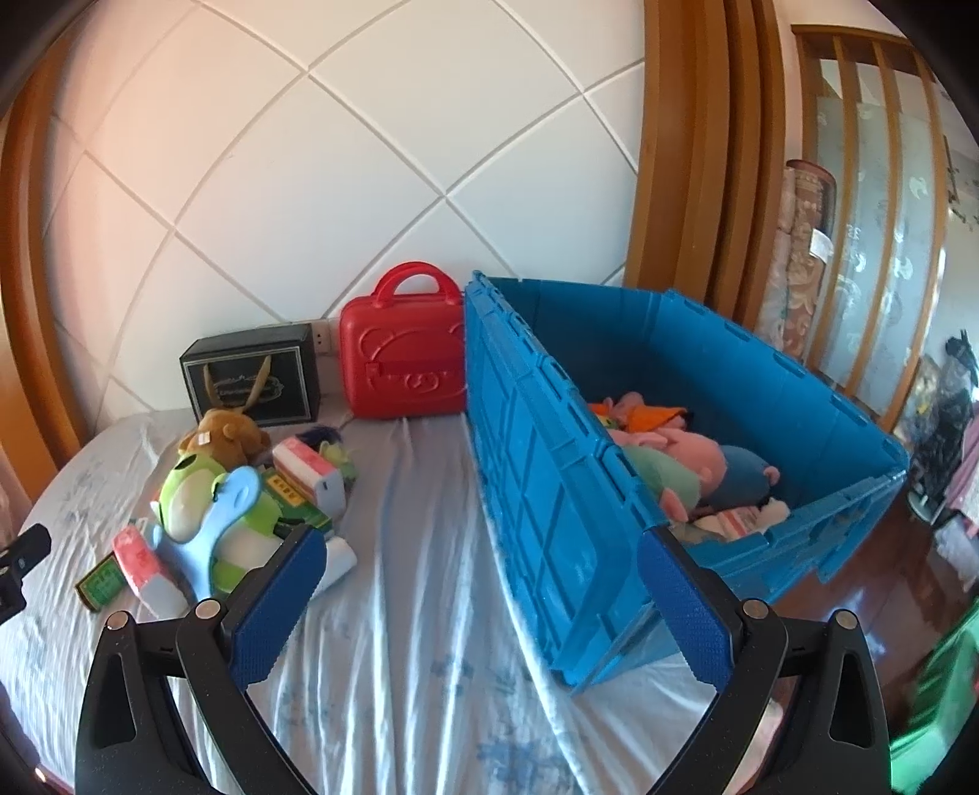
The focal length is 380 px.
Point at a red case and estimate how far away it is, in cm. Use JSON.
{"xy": [402, 346], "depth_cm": 64.1}
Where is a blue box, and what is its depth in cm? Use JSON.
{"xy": [582, 501], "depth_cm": 18.6}
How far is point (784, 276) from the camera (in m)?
0.84
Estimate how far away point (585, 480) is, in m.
0.19
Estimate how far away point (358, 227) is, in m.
0.65
